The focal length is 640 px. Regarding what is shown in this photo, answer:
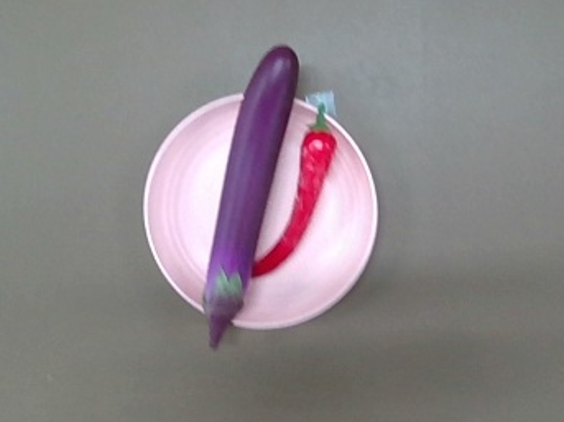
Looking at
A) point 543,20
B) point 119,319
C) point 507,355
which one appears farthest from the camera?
point 119,319

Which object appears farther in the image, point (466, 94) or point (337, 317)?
point (337, 317)

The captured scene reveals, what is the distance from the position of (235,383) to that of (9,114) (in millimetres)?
315

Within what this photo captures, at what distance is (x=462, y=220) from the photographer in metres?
0.543

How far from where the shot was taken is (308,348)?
570 millimetres

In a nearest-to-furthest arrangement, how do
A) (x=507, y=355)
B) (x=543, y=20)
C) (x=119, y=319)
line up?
(x=543, y=20), (x=507, y=355), (x=119, y=319)

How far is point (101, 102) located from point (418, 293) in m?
0.325

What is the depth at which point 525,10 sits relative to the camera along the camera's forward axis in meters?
0.517

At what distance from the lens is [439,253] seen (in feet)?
1.801

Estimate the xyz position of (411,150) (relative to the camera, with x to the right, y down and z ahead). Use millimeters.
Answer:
(112, -52, 542)

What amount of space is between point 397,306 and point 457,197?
10.9 cm

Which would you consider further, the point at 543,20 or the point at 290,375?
the point at 290,375

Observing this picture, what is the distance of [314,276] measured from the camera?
547 millimetres

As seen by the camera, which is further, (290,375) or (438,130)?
(290,375)

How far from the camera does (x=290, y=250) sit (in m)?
0.548

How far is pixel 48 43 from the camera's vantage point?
566mm

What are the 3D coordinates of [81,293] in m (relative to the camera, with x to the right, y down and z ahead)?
(-0.182, 0.075, 0.589)

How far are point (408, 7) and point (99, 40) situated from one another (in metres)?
0.267

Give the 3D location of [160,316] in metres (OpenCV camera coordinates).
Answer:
(-0.109, 0.095, 0.583)

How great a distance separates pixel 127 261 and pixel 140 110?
0.135m

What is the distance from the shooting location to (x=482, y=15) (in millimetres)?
522

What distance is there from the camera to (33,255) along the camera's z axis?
590 millimetres

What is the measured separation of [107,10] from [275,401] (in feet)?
1.231
